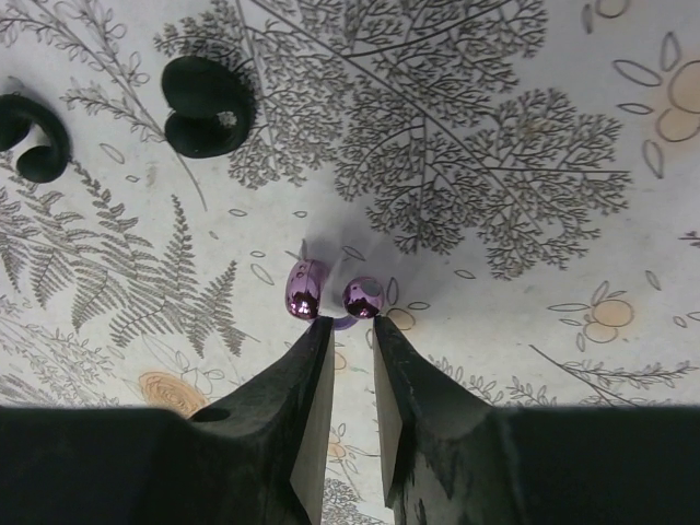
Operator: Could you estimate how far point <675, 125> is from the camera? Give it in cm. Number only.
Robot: 9.7
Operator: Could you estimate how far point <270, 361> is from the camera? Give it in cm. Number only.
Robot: 18.7
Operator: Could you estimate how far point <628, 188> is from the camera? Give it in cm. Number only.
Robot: 10.7
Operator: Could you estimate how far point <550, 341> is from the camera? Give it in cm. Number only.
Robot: 13.9
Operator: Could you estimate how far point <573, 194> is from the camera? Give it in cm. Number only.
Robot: 11.2
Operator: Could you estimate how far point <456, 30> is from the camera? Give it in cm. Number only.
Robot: 9.9
